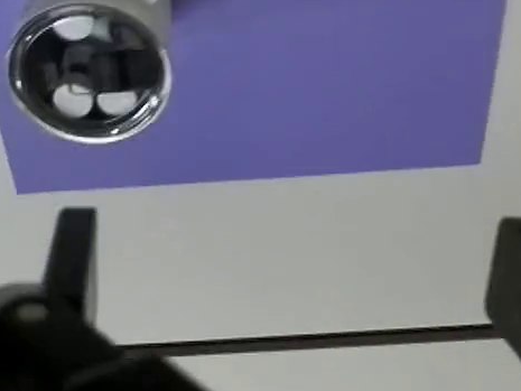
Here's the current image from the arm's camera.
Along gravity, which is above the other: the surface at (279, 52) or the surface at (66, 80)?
surface at (66, 80)
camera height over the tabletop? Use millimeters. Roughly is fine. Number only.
464
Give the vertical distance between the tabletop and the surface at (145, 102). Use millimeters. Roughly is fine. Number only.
97
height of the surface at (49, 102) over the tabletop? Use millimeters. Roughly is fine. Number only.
94
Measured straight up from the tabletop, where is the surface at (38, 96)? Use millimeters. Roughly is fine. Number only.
96
